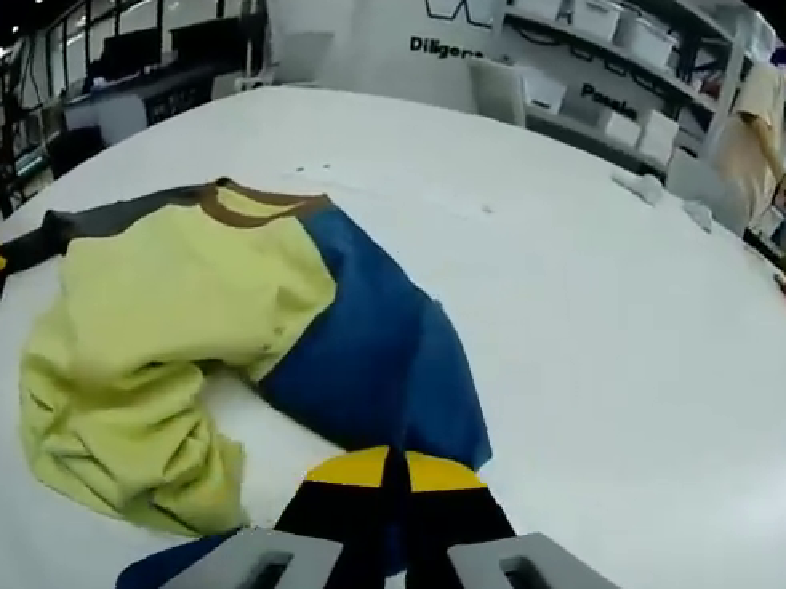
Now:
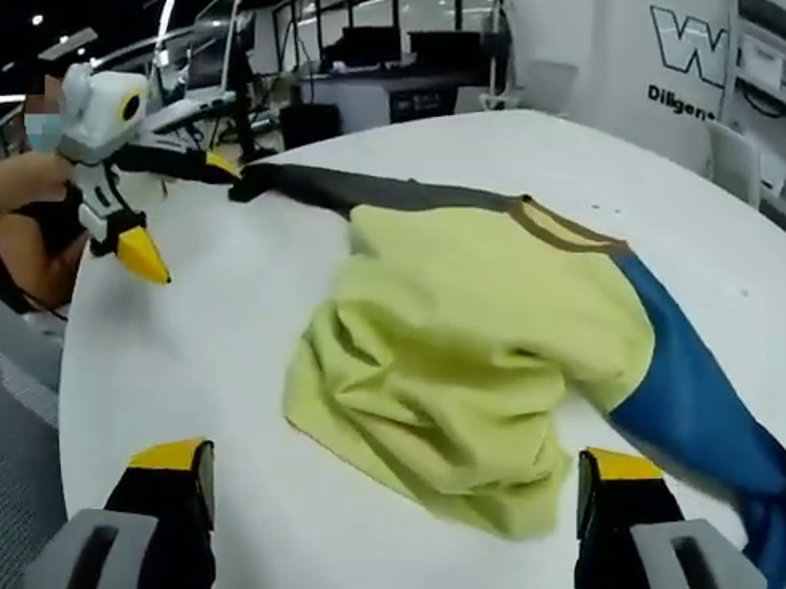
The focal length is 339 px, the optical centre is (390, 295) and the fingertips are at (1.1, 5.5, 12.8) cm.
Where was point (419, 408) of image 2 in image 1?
[82, 441]
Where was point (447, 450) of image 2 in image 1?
[107, 472]
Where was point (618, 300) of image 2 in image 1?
[299, 263]
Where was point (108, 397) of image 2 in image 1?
out of view
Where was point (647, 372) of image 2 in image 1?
[303, 333]
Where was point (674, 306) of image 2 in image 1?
[369, 248]
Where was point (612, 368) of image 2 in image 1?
[257, 345]
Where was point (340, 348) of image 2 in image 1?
[33, 401]
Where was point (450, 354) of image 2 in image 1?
[94, 385]
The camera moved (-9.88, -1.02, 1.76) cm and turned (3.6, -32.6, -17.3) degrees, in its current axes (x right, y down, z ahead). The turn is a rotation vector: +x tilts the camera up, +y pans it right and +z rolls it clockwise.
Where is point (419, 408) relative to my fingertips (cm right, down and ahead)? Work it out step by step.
Same point in image 1: (82, 441)
Lens distortion: too large to triangulate
Estimated depth ≈ 15.3 cm
Right of the camera ≈ 1.3 cm
Down from the camera ≈ 5.3 cm
Offset = (right, down, depth) - fingertips = (1.3, 5.3, 15.3) - (1.1, 5.5, 12.8) = (0.2, -0.2, 2.5) cm
Between the fingers? no
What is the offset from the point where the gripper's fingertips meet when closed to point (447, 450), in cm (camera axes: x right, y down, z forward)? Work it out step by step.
Same point in image 1: (107, 472)
Lens distortion: too large to triangulate
Estimated depth ≈ 14.3 cm
Right of the camera ≈ 2.6 cm
Down from the camera ≈ 7.1 cm
Offset = (right, down, depth) - fingertips = (2.6, 7.1, 14.3) - (1.1, 5.5, 12.8) = (1.5, 1.6, 1.5) cm
Between the fingers? no
